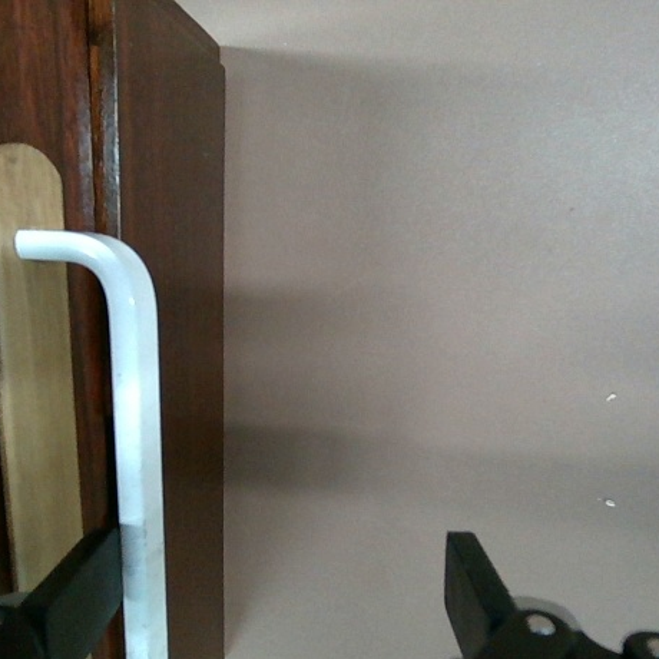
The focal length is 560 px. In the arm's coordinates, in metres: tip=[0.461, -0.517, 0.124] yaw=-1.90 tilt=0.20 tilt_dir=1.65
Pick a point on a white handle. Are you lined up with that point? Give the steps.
White handle: pixel (119, 268)
Spot straight below the gripper: (343, 424)
Gap right in the image ≈ -0.033 m
Gap up in the image ≈ 0.086 m
Image right, in the arm's axes = (cos(yaw), sin(yaw)) = (cos(-1.90), sin(-1.90)) = (-0.323, -0.946)
Image up, in the arm's axes = (-sin(yaw), cos(yaw)) = (0.946, -0.323)
Move = gap right × image right + gap up × image up = -0.033 × (-0.323, -0.946) + 0.086 × (0.946, -0.323) = (0.092, 0.003) m
New position = tip + move = (0.461, -0.517) + (0.092, 0.003) = (0.553, -0.514) m
Length of the move = √(0.092² + 0.003²) = 0.092 m
Lined up (within 0.02 m)? 0.092 ≥ 0.02, so no
